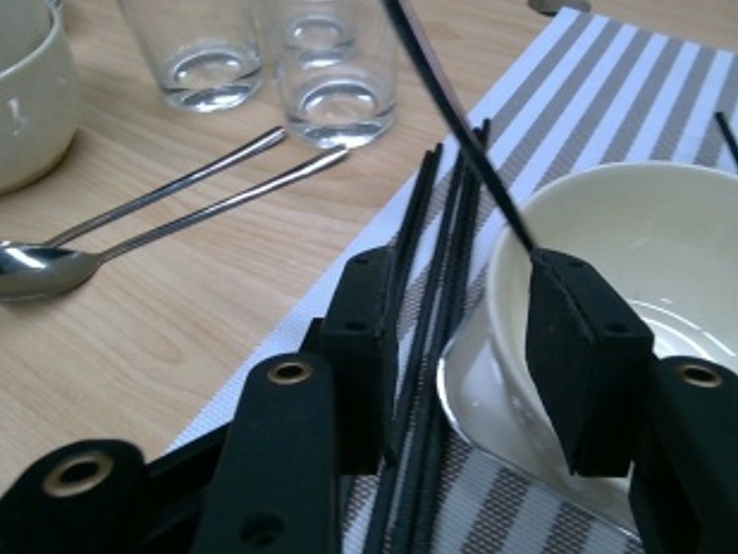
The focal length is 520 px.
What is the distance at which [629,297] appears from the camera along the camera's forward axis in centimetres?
19.6

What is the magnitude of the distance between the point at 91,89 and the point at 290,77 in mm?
159

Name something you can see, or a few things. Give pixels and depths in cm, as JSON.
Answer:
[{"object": "white plate", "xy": [474, 409], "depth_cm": 19.0}]

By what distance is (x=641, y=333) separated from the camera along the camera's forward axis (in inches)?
2.72

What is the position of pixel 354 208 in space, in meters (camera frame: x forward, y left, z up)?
(0.264, 0.006, 0.034)

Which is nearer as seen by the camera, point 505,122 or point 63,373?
point 63,373

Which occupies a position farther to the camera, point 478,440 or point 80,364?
point 80,364

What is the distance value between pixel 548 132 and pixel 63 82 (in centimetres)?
25.5

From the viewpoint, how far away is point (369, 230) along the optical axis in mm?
254

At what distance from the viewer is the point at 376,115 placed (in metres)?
0.287

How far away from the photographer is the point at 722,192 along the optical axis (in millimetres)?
166

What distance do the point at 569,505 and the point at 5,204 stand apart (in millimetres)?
299

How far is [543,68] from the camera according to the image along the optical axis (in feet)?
1.102

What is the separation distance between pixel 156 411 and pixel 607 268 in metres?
0.179

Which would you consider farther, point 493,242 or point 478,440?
point 493,242

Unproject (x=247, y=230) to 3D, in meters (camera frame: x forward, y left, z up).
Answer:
(0.260, 0.058, 0.023)

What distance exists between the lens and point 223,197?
276 mm

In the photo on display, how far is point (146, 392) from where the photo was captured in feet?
0.686
